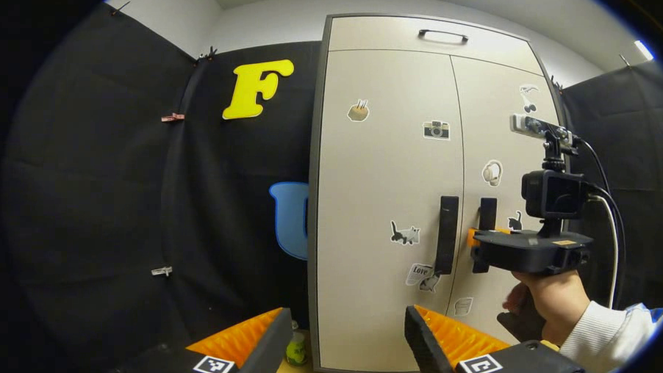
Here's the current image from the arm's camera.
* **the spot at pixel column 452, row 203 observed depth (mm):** 341
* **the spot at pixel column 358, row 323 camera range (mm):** 401
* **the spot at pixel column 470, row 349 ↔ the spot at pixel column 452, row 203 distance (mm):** 306
